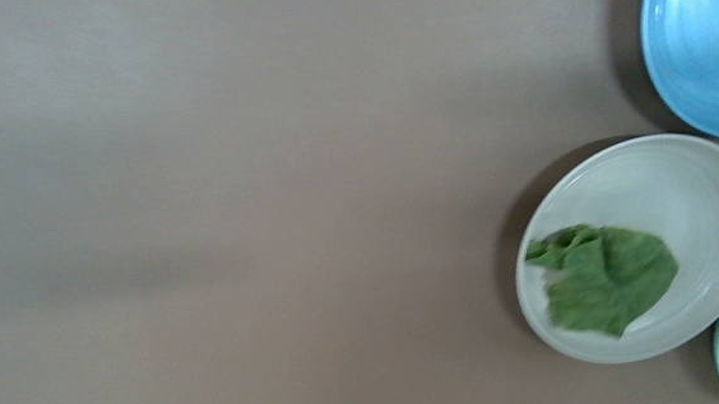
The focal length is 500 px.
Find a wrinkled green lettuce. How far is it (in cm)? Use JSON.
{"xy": [618, 272], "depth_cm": 41.1}
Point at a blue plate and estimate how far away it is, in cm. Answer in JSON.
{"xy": [695, 17], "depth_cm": 34.6}
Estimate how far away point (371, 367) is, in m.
0.465
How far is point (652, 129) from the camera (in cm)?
38.4
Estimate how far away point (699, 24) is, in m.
0.348
